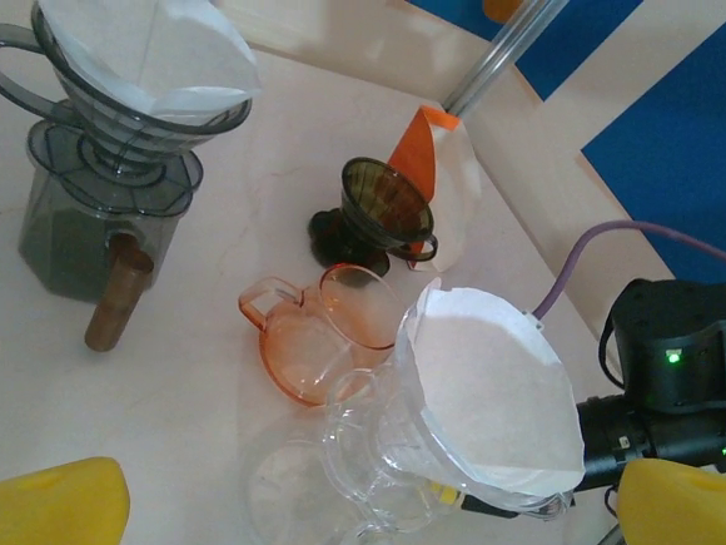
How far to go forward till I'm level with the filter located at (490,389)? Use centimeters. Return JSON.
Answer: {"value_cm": 12.7}
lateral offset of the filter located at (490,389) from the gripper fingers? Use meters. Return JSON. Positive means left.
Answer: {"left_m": -0.058}
